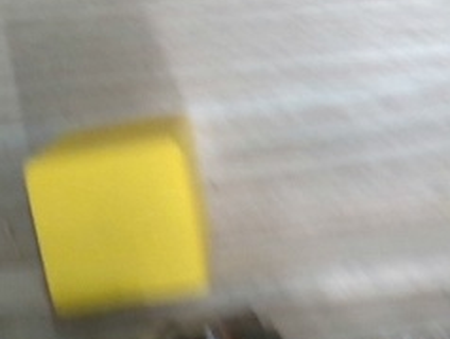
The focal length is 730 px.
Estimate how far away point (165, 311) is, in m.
0.236
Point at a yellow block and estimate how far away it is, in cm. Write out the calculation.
Position in the image: (116, 199)
Edge pixels: (36, 230), (200, 203)
Span in the image = √((200 − 36)² + (230 − 203)²) = 166 px
Physical span ≈ 5.0 cm
Depth = focal length × physical span / span in the image = 730 × 5.0 / 166 = 22.0 cm
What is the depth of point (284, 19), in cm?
26.3
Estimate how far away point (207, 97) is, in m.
0.266
